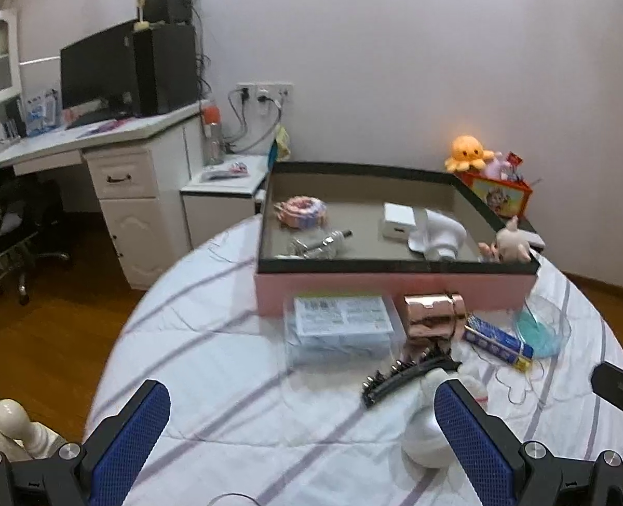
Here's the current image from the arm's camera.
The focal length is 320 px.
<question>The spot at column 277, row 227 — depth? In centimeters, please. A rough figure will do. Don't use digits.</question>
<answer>thirty-nine centimetres</answer>
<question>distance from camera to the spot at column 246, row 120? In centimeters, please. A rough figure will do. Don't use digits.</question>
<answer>one hundred thirty-four centimetres</answer>
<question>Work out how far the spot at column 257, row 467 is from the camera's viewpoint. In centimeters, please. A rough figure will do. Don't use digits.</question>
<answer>sixteen centimetres</answer>
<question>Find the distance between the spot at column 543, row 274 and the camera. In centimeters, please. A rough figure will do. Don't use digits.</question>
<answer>thirty-five centimetres</answer>
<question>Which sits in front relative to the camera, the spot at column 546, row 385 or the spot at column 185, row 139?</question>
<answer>the spot at column 546, row 385</answer>
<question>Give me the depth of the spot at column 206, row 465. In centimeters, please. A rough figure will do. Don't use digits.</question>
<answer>sixteen centimetres</answer>
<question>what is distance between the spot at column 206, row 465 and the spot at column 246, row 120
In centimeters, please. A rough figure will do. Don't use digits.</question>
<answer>one hundred forty-one centimetres</answer>
